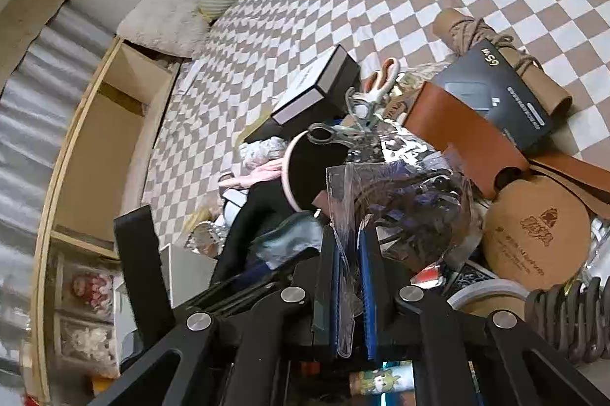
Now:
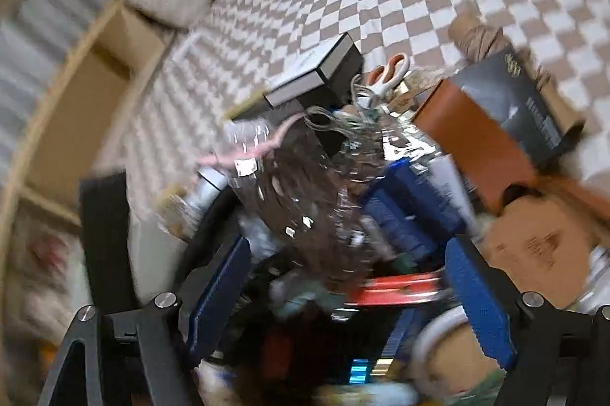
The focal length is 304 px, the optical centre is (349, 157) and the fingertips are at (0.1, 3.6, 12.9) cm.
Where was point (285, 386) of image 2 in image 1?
[320, 379]
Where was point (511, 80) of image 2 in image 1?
[491, 71]
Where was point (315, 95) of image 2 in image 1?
[317, 109]
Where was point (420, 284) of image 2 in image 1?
[425, 273]
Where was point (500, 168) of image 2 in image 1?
[488, 157]
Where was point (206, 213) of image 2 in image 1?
[230, 230]
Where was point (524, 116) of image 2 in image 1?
[507, 103]
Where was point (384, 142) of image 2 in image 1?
[382, 147]
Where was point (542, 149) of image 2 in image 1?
[528, 132]
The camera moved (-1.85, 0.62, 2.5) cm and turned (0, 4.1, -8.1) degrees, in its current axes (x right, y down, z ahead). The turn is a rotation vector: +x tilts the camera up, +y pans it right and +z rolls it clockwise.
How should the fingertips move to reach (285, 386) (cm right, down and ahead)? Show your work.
In image 1: (320, 379)
Lens distortion: too large to triangulate
Estimated depth ≈ 20.3 cm
Right of the camera ≈ -5.5 cm
Down from the camera ≈ 19.7 cm
Offset = (right, down, depth) − fingertips = (-5.5, 19.7, 20.3) − (0.1, 3.6, 12.9) = (-5.6, 16.1, 7.4) cm
If I closed now, would that point be between the fingertips? no
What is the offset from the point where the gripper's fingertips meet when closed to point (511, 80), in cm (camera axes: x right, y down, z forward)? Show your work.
In image 1: (491, 71)
Lens distortion: too large to triangulate
Estimated depth ≈ 21.5 cm
Right of the camera ≈ 13.1 cm
Down from the camera ≈ -6.3 cm
Offset = (right, down, depth) − fingertips = (13.1, -6.3, 21.5) − (0.1, 3.6, 12.9) = (13.0, -9.9, 8.6) cm
If I closed now, would that point be between the fingertips? no
